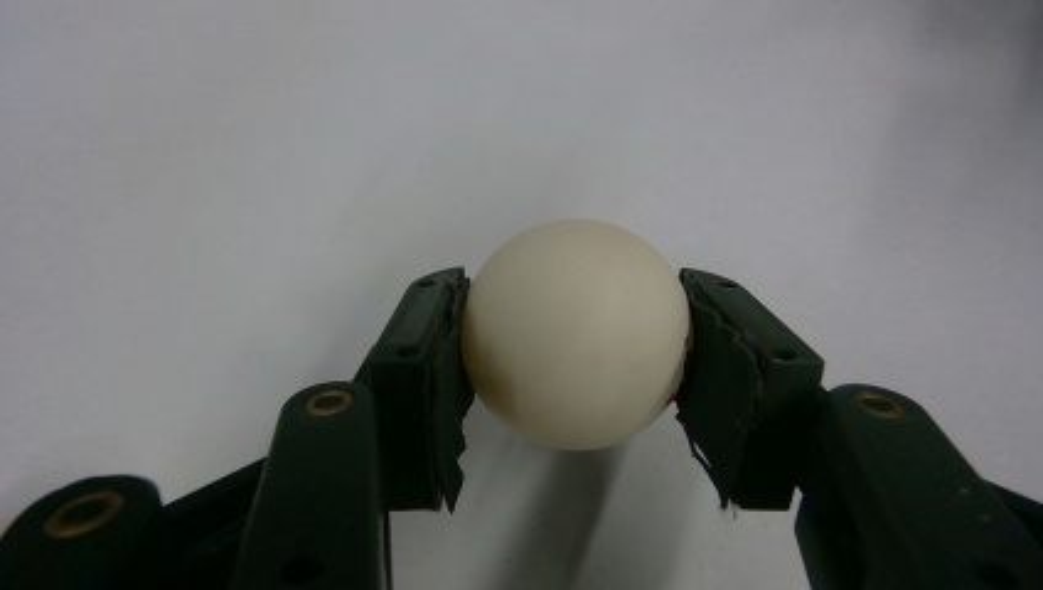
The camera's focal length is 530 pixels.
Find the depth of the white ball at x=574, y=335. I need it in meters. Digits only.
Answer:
0.080
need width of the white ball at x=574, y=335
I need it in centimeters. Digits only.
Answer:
3.7
